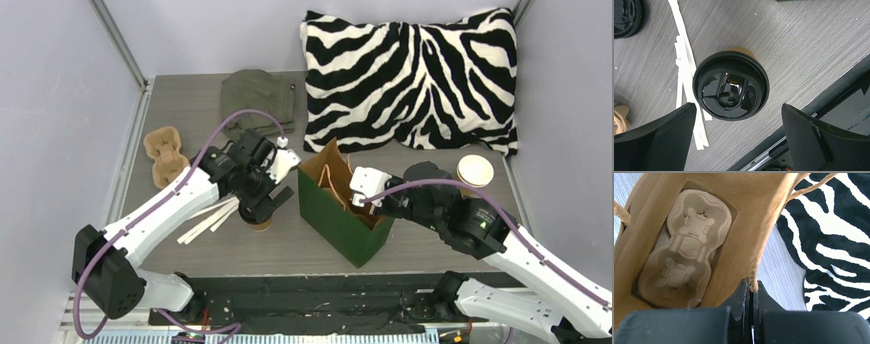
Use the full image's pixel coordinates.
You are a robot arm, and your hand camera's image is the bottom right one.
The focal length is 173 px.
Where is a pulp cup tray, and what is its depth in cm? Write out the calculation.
Location: (685, 249)
Endpoints: (659, 238), (710, 262)
Apparent size = √((710 - 659)² + (262 - 238)²) = 56 px
Physical size ≈ 8.3 cm
Depth = focal length · physical size / apparent size = 173 · 8.3 / 56 = 25.6 cm
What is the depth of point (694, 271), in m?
0.269
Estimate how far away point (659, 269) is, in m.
0.248
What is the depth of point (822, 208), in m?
0.400
